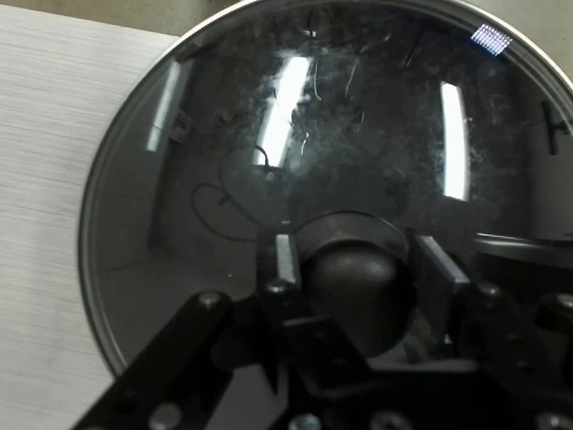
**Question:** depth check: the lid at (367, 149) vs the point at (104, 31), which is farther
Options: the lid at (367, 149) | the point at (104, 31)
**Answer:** the point at (104, 31)

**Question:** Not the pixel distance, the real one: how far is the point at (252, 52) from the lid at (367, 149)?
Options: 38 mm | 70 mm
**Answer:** 70 mm

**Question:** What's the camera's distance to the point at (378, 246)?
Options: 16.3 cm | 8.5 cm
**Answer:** 16.3 cm

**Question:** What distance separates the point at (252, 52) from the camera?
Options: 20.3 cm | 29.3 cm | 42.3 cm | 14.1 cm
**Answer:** 20.3 cm

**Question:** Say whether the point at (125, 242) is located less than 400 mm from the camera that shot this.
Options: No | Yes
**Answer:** Yes

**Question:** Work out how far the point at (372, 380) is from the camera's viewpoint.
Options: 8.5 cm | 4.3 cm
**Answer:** 8.5 cm

